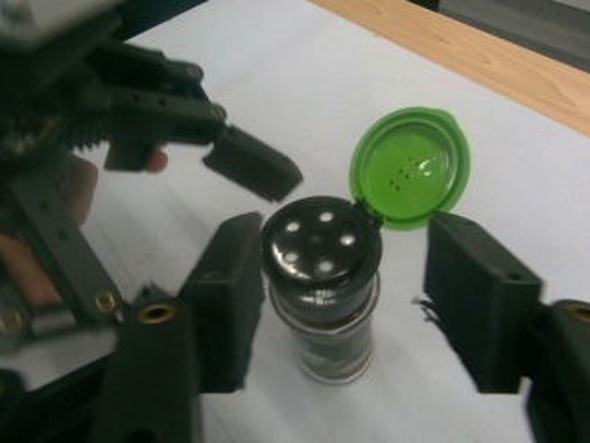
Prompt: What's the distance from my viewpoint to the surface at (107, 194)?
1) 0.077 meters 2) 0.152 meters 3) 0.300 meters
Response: 3

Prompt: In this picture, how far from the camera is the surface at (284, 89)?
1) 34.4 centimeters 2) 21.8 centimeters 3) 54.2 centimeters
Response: 1

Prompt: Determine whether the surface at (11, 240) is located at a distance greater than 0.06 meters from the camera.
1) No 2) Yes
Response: 2

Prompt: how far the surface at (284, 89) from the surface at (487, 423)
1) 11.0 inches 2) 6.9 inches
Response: 1

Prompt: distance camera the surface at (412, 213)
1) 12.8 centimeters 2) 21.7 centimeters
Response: 1

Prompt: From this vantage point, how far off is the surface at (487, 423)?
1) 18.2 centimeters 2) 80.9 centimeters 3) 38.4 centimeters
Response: 1

